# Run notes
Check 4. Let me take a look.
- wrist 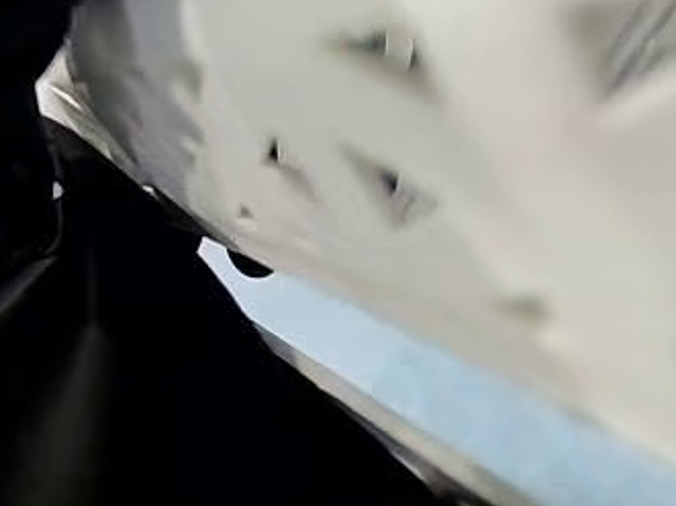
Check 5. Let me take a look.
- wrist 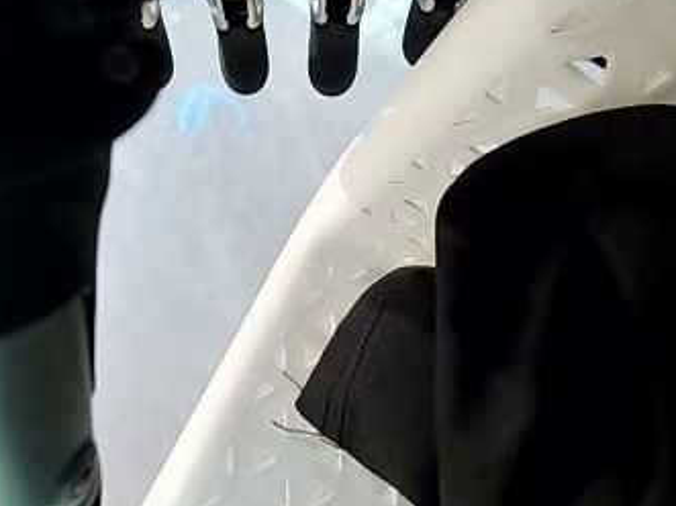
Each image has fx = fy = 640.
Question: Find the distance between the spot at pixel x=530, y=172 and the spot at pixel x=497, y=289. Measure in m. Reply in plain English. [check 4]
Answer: Straight-line distance, the spot at pixel x=530, y=172 to the spot at pixel x=497, y=289: 0.019 m.

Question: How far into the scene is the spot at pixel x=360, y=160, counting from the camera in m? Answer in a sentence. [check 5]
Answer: From where the picture was taken, the spot at pixel x=360, y=160 is about 0.152 m away.

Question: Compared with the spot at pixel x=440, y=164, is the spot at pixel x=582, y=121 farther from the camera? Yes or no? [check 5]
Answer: No

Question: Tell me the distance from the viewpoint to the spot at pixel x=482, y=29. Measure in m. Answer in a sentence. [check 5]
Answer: The scene depth at the spot at pixel x=482, y=29 is 0.137 m.

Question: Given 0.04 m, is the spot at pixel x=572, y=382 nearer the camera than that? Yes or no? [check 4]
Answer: No

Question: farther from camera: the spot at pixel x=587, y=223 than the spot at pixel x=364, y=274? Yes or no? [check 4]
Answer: No

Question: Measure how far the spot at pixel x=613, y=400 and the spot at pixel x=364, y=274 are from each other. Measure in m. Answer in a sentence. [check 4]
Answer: The estimated distance from the spot at pixel x=364, y=274 to the spot at pixel x=613, y=400 is 0.033 m.

